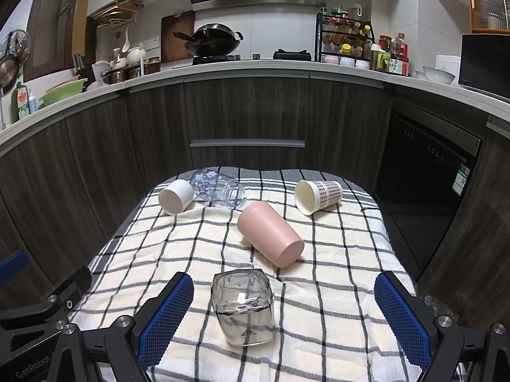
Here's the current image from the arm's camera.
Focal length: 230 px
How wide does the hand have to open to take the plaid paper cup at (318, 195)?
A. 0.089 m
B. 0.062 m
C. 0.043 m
B
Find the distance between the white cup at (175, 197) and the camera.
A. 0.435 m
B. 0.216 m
A
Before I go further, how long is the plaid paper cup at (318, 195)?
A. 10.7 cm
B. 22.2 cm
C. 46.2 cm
A
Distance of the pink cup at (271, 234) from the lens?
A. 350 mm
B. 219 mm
A
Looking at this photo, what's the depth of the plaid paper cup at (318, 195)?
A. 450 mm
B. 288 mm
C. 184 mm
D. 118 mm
A
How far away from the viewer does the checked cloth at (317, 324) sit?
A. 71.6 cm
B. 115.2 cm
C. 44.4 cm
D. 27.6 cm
D
